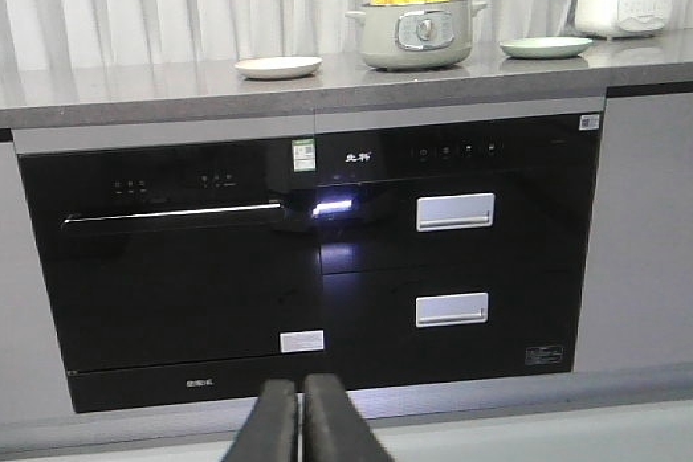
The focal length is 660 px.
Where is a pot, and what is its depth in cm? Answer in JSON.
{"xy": [420, 33], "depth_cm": 133.1}
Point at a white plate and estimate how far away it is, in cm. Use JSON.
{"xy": [266, 66], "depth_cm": 150.6}
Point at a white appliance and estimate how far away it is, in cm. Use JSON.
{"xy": [623, 0], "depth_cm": 164.6}
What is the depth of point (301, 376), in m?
1.54
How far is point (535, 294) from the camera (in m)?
1.50
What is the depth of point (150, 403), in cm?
153.8
